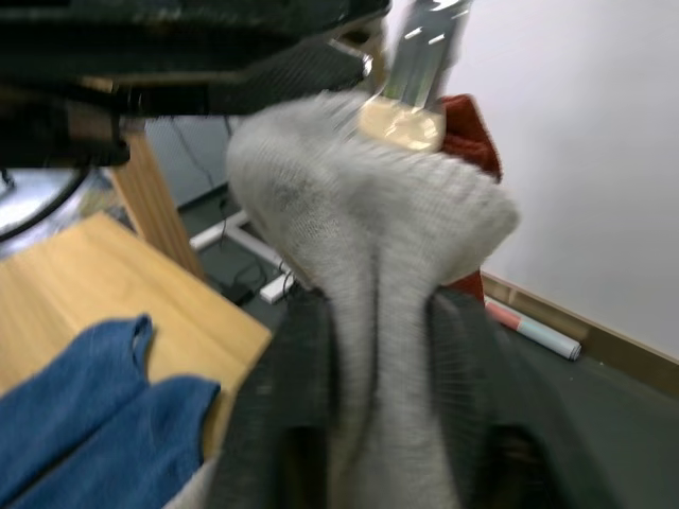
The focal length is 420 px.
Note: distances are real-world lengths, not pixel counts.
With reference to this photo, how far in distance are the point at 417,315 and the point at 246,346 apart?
0.252m

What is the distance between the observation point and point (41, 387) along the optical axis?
0.305m

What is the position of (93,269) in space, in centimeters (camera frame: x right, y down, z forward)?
(-26.1, 1.9, 43.5)

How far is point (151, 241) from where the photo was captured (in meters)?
0.468

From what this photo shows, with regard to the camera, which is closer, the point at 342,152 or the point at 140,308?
the point at 342,152

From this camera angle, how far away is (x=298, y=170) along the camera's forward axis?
0.315ft

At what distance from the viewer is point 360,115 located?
0.333 ft

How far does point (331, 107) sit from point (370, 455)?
0.081 metres

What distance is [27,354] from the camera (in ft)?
1.142

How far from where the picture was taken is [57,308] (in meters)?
0.393

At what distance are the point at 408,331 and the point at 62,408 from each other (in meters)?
0.311

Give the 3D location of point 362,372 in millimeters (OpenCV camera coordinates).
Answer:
(4, 24, 84)

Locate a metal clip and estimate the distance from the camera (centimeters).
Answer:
(414, 80), 10.6 centimeters

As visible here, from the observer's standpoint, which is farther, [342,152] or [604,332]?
[604,332]

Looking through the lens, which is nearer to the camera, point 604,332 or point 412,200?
point 412,200

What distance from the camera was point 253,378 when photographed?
7.0 cm

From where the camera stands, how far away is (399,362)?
85 millimetres

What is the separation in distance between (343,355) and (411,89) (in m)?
0.068
